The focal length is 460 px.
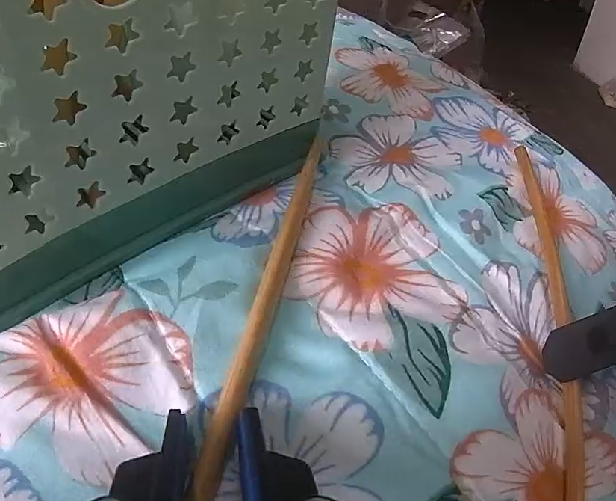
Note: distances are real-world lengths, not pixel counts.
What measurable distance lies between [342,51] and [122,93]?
7.12 inches

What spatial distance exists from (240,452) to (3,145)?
0.10 m

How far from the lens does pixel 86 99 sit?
0.11 metres

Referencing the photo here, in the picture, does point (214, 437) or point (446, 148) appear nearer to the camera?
point (214, 437)

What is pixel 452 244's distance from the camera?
18.6 centimetres

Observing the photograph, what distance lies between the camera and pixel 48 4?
86 millimetres

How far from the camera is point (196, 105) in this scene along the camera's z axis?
5.68 inches

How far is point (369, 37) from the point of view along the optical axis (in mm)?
302

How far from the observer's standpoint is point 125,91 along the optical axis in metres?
0.12

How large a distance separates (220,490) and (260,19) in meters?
0.14

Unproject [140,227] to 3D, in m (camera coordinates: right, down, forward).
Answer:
(-0.060, -0.009, 0.156)

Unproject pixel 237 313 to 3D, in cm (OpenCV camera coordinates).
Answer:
(-2.2, 2.0, 14.2)

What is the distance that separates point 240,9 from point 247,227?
79mm

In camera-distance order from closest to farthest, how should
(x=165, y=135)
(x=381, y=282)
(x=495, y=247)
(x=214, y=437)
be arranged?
(x=214, y=437) → (x=165, y=135) → (x=381, y=282) → (x=495, y=247)

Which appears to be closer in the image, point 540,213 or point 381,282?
point 381,282

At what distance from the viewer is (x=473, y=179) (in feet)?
0.71

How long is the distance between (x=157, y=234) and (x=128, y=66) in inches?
2.61

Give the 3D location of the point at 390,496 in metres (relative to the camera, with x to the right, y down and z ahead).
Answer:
(0.026, 0.066, 0.113)

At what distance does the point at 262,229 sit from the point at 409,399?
81mm

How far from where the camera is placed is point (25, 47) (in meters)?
0.09

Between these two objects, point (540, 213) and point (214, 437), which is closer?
point (214, 437)

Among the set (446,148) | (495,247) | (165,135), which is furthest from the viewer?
(446,148)

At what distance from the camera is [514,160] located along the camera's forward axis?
0.24 metres
